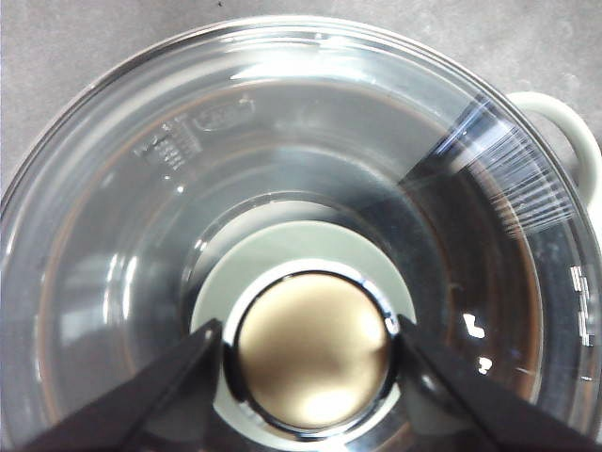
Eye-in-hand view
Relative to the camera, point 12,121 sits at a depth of 0.301 meters.
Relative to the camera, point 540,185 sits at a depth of 0.184 meters.
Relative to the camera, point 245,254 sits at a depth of 0.139 meters.
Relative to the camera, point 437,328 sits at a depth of 0.250 meters.
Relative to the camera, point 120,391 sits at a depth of 0.085 meters.
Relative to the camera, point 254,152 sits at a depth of 0.232 meters.
